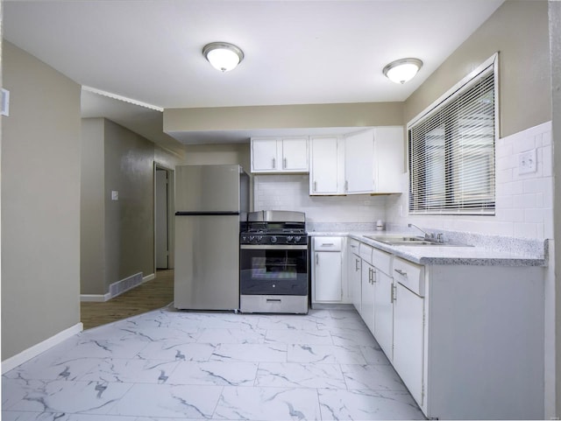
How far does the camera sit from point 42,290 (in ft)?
7.75

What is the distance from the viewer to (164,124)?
3.40m

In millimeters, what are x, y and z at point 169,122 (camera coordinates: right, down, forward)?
(-1285, -1026, 3377)

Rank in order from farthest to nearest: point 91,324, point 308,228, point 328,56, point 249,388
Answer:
point 308,228
point 91,324
point 328,56
point 249,388

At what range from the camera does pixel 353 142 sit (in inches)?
136

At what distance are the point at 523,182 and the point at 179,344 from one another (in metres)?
2.70

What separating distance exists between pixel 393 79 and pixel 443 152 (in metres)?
0.76

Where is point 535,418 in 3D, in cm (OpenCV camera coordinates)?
(128, 105, 146)

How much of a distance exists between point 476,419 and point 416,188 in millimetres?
2001

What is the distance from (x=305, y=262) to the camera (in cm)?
320

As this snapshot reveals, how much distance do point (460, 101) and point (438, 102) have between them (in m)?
0.28

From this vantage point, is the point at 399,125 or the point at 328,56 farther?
the point at 399,125

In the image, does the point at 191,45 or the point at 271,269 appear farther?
the point at 271,269

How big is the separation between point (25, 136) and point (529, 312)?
3.47 m

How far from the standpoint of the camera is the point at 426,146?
278 centimetres

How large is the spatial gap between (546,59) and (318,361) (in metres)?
2.28

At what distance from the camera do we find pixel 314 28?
1.97 metres

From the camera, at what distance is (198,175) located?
329 cm

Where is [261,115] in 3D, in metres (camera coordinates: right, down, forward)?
(-0.21, -1.07, 3.30)

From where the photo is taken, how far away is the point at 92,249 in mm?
3742

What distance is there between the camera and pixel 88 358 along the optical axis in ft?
7.43

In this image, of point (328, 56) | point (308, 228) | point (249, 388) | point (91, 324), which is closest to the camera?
point (249, 388)

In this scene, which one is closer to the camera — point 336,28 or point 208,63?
point 336,28
